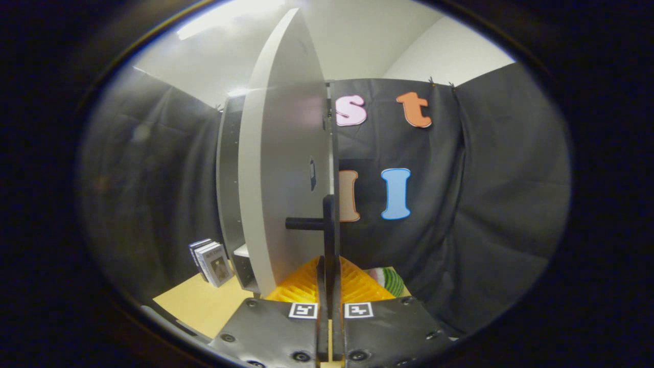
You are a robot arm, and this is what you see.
Input: How far does the spot at [395, 246] lie from the point of view of this shot? Tell me briefly.
Output: Depth: 90.1 cm.
Input: At what distance from the camera does the pale shelf at [241, 251] appear? Answer in a sentence.
Output: That's 49.0 cm.
Input: Estimate the distance from the camera to the spot at [212, 131]. Tell me briefly.
Output: Maybe 96.1 cm.
Input: How far does the camera sit from the spot at [226, 106]? Answer in a sentence.
Output: The spot at [226, 106] sits about 43.3 cm away.
Input: i need the depth for the spot at [215, 106]
Tell me briefly.
Output: About 95.1 cm from the camera.
Input: Can you estimate how far the spot at [229, 116] is from the pale shelf at [241, 251]? Answer in a sentence.
Output: They're about 54.8 cm apart.
Input: quick q: the spot at [229, 116] under 20 cm from the cam?
Output: no
